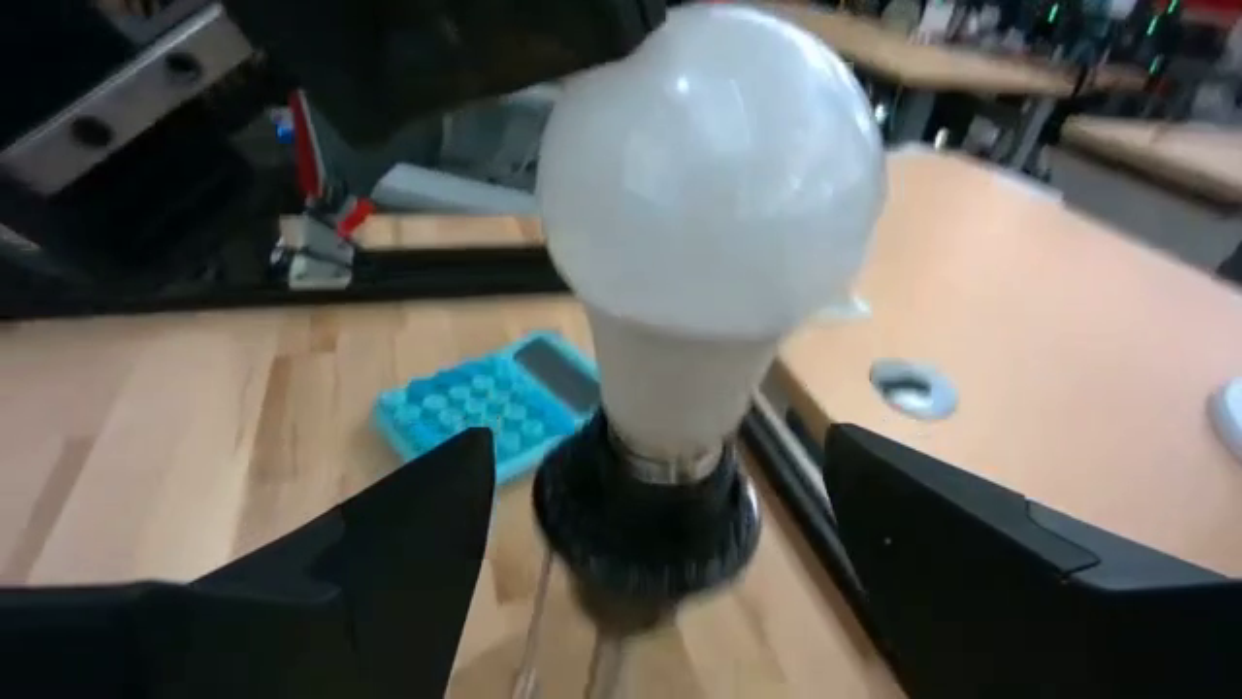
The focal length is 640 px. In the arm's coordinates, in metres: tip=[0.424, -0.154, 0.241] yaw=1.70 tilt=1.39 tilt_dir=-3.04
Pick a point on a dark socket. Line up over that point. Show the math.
Dark socket: pixel (647, 509)
Spot straight below the gripper: (675, 457)
Offset right in the picture ≈ 0.000 m
Offset up in the picture ≈ 0.016 m (measured parallel to the ground, though from here the point appears below the landing spot)
Picture right, in the arm's axes = (cos(yaw), sin(yaw)) = (cos(1.70), sin(1.70)) = (-0.129, 0.992)
Picture up, in the arm's axes = (-sin(yaw), cos(yaw)) = (-0.992, -0.129)
Move = offset right × picture right + offset up × picture up = 0.000 × (-0.129, 0.992) + 0.016 × (-0.992, -0.129) = (-0.016, -0.002) m
Target = tip + move = (0.424, -0.154) + (-0.016, -0.002) = (0.408, -0.156) m
Distance to move = √((-0.016)² + (-0.002)²) = 0.016 m
Lined up before moving (within 0.02 m)? 0.016 < 0.02, so yes
